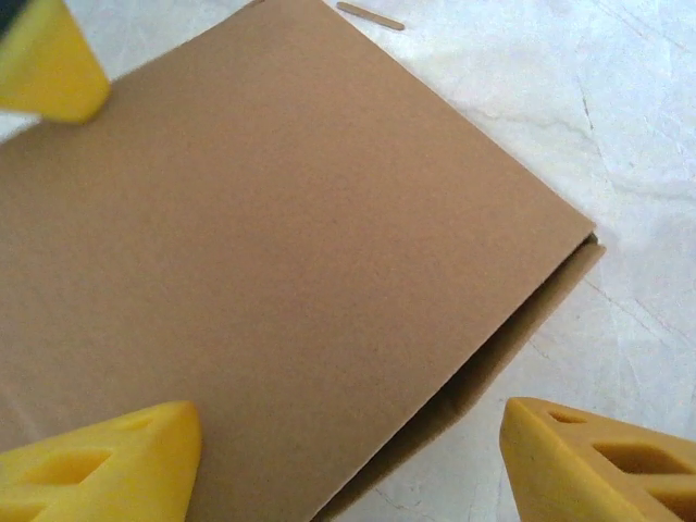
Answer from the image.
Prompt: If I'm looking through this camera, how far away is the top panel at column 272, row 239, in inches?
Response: 4.6 inches

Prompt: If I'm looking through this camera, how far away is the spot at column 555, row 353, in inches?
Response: 6.7 inches

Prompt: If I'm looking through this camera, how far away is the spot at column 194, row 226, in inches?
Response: 4.6 inches

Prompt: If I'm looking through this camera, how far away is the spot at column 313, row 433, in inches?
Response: 3.9 inches

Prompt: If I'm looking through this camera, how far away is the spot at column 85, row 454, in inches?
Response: 2.8 inches

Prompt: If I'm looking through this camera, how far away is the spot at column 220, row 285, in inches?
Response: 4.4 inches

